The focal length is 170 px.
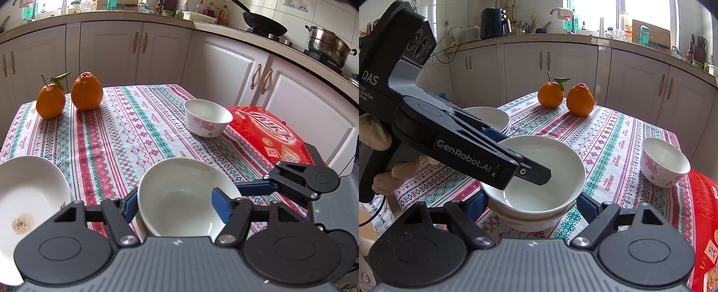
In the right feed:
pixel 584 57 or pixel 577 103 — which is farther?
pixel 584 57

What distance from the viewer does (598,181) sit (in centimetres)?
26.1

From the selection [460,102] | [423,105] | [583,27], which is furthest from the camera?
[460,102]

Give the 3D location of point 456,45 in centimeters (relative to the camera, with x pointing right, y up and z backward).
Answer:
(-84.7, 120.5, -142.0)

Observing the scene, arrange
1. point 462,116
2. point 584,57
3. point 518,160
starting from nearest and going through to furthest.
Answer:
point 518,160 < point 462,116 < point 584,57

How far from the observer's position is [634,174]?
0.879ft

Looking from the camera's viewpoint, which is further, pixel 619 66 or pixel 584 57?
pixel 584 57

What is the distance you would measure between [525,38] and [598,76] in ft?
1.922

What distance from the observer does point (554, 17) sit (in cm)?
119.7

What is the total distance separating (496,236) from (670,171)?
0.267 meters

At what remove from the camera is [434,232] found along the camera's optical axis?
5.5 cm

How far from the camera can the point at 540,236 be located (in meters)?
0.185

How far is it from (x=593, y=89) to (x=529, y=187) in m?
1.023

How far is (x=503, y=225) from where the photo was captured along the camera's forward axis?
19.5 cm

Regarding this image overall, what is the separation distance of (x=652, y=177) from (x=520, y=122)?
0.330m

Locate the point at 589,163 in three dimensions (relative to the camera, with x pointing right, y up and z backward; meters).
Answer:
(0.105, -0.017, -0.296)

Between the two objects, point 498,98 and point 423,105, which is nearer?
point 423,105

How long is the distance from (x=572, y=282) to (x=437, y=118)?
0.094 m

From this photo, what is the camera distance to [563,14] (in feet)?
3.345

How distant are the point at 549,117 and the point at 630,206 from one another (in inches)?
12.32

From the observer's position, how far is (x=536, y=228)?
0.466ft

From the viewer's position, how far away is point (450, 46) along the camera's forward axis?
144.1 centimetres

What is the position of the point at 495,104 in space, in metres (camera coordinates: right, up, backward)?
(-0.369, 0.482, -1.541)
